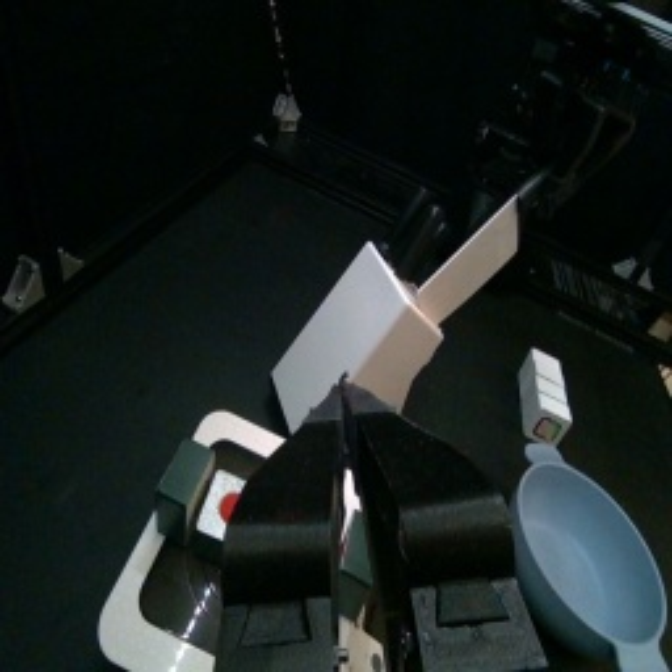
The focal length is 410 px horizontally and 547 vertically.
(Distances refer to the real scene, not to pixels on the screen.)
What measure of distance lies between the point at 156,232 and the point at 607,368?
61.9cm

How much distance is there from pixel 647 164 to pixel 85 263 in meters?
0.827

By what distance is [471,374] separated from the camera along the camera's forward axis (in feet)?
1.600

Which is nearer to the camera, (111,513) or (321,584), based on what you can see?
(321,584)

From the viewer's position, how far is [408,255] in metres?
0.332

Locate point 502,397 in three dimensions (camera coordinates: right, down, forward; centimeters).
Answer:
(19.2, 5.1, 47.6)

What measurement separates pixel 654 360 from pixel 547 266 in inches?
7.68

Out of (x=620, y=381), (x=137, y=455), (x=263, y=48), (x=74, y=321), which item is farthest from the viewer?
(x=263, y=48)

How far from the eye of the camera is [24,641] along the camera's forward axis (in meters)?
0.237

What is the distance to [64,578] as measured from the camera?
261 millimetres

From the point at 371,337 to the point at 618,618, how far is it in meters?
0.252

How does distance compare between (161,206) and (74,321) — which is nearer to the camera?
(74,321)

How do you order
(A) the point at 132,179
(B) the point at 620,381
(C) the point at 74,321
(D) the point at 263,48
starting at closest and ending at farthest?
(C) the point at 74,321
(A) the point at 132,179
(B) the point at 620,381
(D) the point at 263,48

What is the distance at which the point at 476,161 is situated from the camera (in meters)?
0.597

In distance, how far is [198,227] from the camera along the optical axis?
52.5cm

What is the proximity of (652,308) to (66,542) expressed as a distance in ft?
2.897

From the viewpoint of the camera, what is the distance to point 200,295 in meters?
0.452

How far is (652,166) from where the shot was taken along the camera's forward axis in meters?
0.671

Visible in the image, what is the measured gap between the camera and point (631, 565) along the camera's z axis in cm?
33.2

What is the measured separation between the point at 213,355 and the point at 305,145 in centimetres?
45.6

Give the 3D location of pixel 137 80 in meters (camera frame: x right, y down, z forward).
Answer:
(-0.218, -0.212, 0.445)

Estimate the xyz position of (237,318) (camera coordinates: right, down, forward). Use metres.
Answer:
(-0.107, -0.016, 0.444)

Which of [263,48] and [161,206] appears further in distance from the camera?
[263,48]
